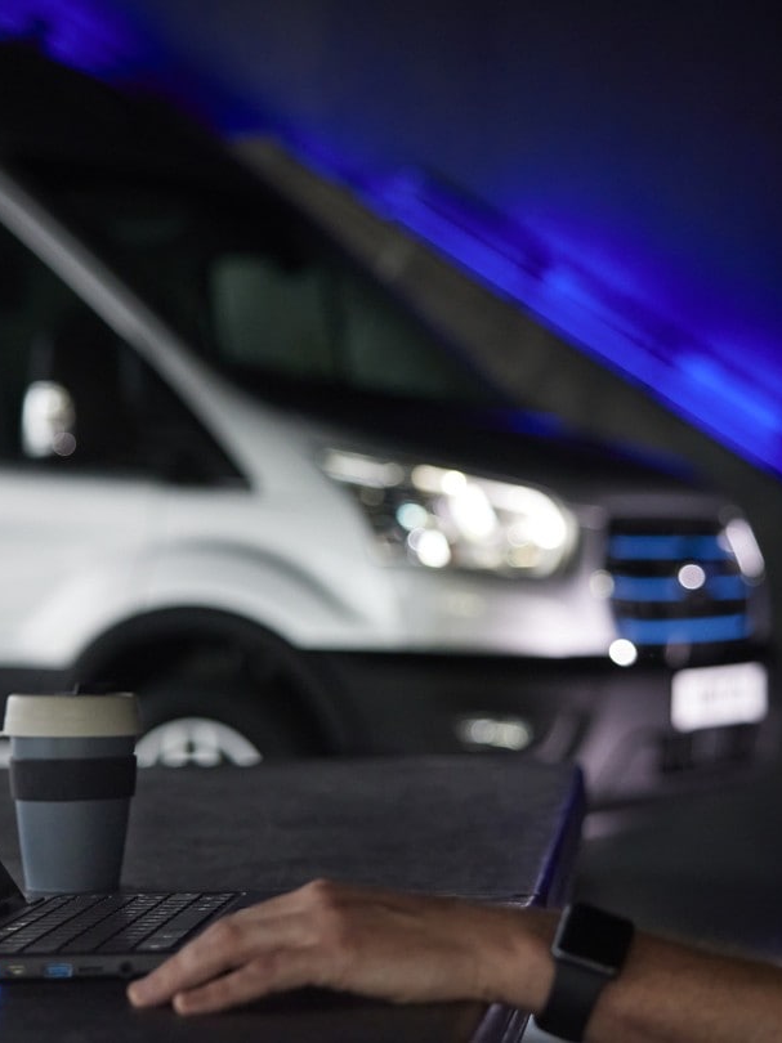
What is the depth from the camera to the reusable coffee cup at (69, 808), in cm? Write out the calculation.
Edges: (69, 695), (69, 894)
Physical size parallel to the image plane ≈ 14.2 cm
Size in pixels = 894 - 695 = 199 px
Focal length ≈ 1920 px
Depth = focal length × physical size / size in pixels = 1920 × 14.2 / 199 = 137.0 cm
